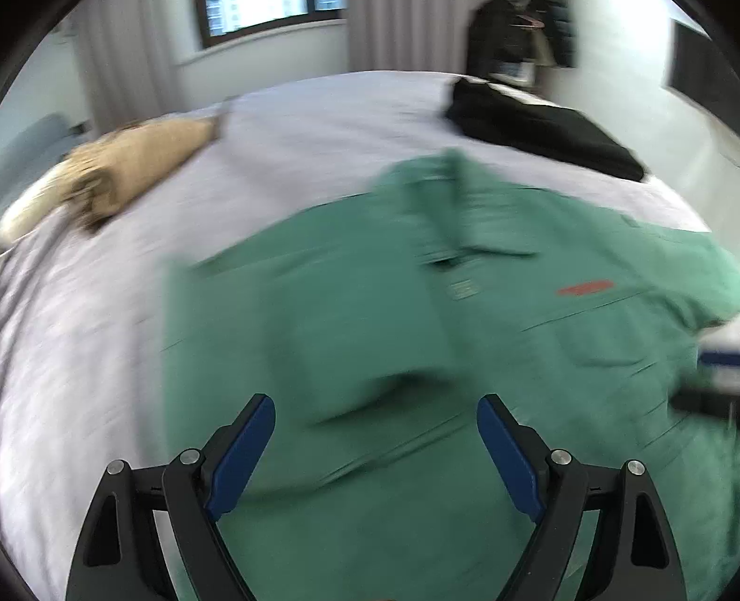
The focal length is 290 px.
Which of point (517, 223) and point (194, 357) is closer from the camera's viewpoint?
point (194, 357)

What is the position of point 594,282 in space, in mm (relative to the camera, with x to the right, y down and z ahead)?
(203, -19, 205)

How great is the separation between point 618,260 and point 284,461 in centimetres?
34.0

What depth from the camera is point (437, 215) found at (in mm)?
256

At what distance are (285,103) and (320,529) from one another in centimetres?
81.3

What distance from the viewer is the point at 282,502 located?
12.2 cm

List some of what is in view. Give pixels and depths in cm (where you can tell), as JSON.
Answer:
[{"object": "bed", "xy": [301, 137], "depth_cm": 41.9}, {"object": "folded black garment", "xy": [537, 124], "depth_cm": 38.5}, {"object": "folded tan garment", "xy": [137, 156]}]

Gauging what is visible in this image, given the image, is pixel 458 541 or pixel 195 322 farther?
pixel 195 322

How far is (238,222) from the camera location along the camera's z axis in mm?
298

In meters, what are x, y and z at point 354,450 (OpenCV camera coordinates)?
(-0.009, 0.081, 0.142)

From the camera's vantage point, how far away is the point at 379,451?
0.464 ft

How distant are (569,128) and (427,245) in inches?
19.61

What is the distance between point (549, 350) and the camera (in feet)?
0.566

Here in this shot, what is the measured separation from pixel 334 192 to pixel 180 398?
0.853 ft

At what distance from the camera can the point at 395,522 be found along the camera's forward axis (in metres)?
0.115

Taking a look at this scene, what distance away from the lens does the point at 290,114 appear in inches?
20.31

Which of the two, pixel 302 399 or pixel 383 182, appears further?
pixel 383 182

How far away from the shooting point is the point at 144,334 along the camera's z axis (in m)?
0.218
